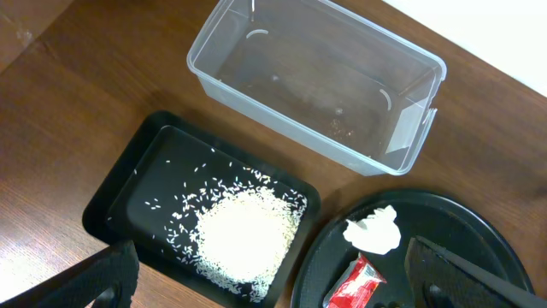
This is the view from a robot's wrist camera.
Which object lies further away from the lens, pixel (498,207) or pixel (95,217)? pixel (498,207)
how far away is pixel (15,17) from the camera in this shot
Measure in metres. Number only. 0.393
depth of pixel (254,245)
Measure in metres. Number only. 0.396
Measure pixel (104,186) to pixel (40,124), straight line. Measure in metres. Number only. 0.154
